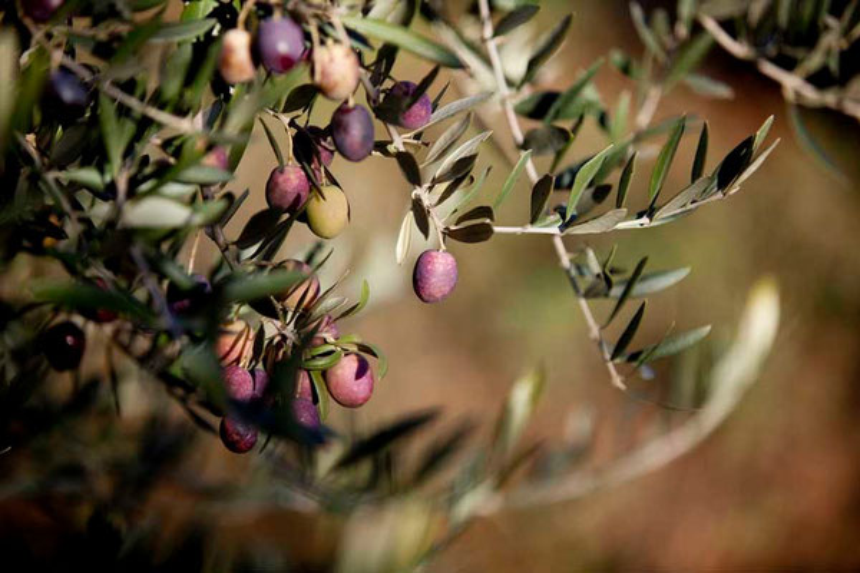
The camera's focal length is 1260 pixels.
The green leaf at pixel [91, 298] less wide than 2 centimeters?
yes
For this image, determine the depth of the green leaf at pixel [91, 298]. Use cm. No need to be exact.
around 44 centimeters
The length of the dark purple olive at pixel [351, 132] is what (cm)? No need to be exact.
around 2 centimeters
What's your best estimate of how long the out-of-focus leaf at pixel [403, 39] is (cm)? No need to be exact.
around 5 centimeters
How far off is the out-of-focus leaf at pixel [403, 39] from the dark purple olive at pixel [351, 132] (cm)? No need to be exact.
around 4 centimeters
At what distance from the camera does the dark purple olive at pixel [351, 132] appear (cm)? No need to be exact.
around 46 centimeters
